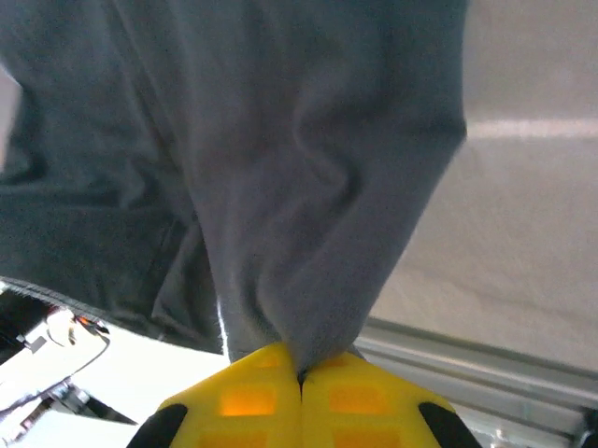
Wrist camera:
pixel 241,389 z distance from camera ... 3 inches
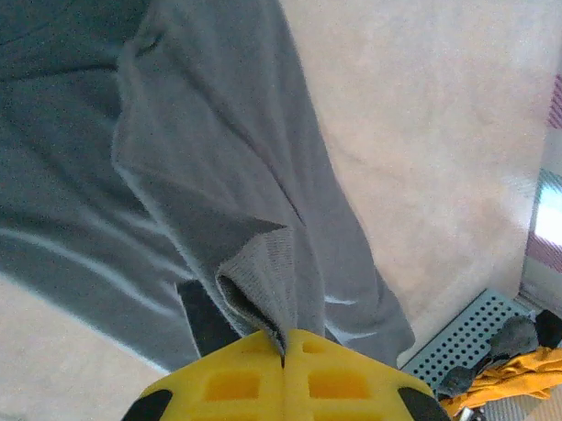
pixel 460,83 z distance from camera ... 15 inches
